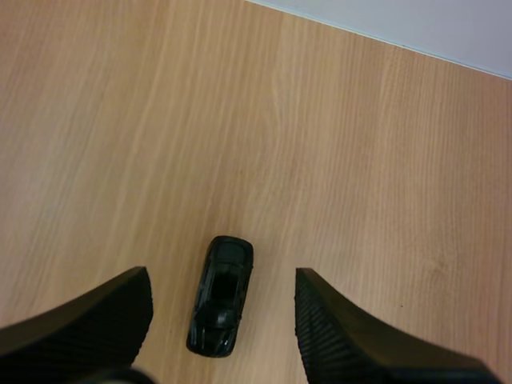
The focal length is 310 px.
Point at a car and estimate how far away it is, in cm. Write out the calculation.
Pixel: (220, 295)
Edge pixels: (207, 356), (234, 238)
Size in the image = √((234 - 207)² + (356 - 238)²) = 121 px
Physical size ≈ 6.6 cm
Distance = focal length × physical size / size in the image = 310 × 6.6 / 121 = 16.9 cm
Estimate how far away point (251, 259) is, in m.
0.18
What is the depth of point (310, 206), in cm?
21.1
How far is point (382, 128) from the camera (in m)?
0.23
